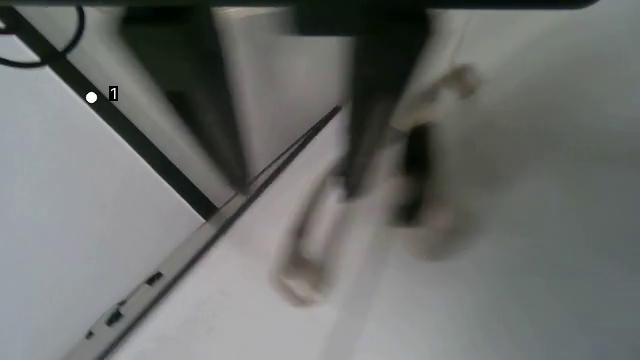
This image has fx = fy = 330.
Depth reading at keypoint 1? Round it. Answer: 85 cm
